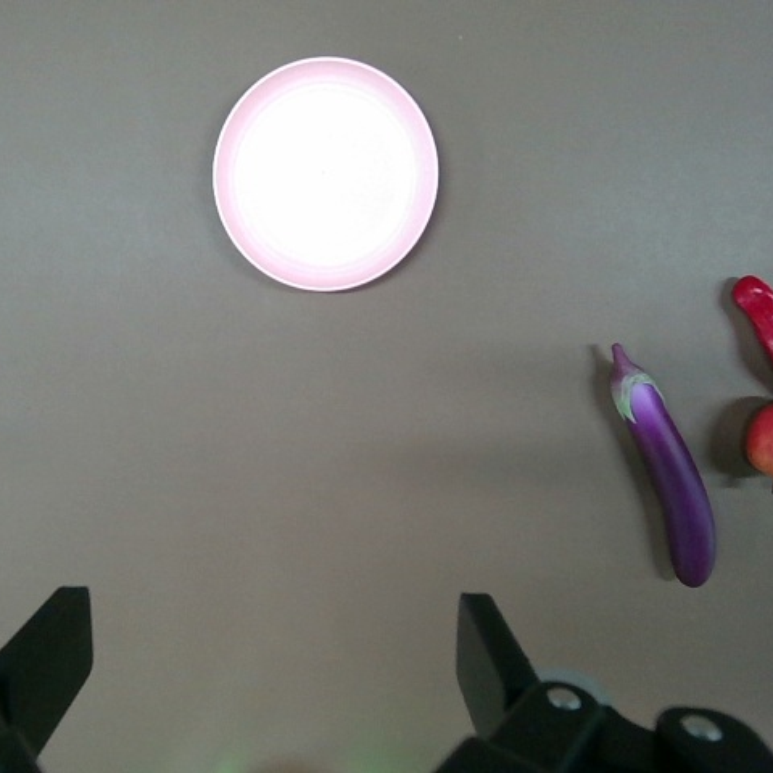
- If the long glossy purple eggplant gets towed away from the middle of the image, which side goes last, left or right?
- left
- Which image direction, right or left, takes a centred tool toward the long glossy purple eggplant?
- right
